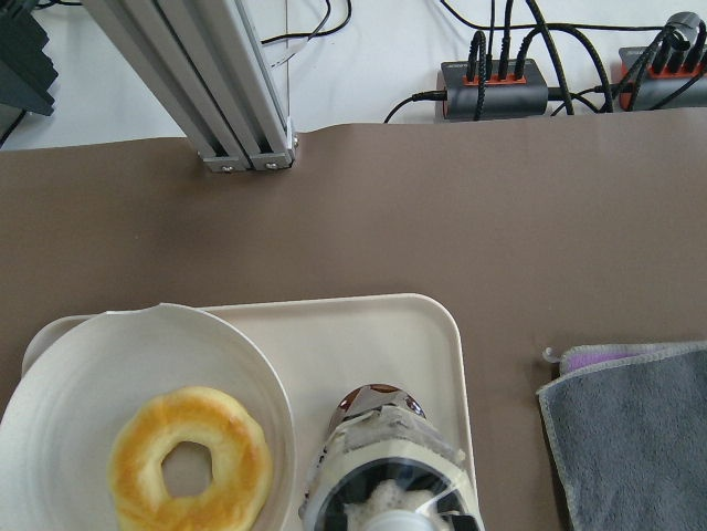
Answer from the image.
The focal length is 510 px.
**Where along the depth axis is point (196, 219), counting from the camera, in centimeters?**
38.7 centimeters.

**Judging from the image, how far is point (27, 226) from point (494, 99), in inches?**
16.2 inches.

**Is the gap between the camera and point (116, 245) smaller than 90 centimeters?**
Yep.

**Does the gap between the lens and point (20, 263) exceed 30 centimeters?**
Yep.

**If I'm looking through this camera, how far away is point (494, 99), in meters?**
0.479 meters.

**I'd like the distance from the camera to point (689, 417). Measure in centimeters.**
33.7 centimeters.

